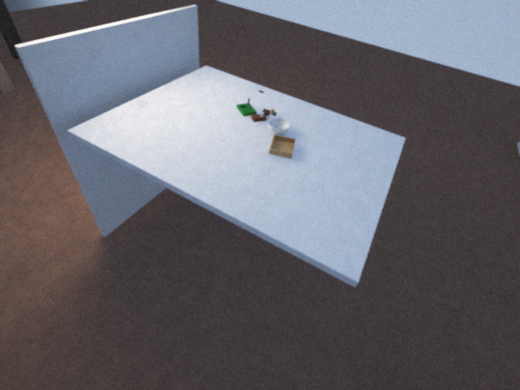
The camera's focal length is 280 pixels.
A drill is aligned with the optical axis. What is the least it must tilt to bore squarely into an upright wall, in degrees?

45°

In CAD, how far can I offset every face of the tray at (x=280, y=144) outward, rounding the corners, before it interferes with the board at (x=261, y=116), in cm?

14.2 centimetres

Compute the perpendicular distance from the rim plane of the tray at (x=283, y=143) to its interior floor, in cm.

2.1 centimetres

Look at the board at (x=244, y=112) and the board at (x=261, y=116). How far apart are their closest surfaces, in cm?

2.1 centimetres

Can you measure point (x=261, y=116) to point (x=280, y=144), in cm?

19.6 centimetres

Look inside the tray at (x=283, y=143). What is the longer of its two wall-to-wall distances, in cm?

10.1 centimetres

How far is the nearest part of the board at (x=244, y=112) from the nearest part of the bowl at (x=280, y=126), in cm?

10.2 centimetres

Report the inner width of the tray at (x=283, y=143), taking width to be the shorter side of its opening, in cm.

8.6 centimetres

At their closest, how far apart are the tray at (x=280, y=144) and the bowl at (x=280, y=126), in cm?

2.8 centimetres

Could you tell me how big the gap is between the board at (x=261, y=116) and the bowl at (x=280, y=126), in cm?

4.0 centimetres

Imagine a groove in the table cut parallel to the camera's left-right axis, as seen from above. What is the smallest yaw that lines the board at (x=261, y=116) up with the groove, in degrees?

21°

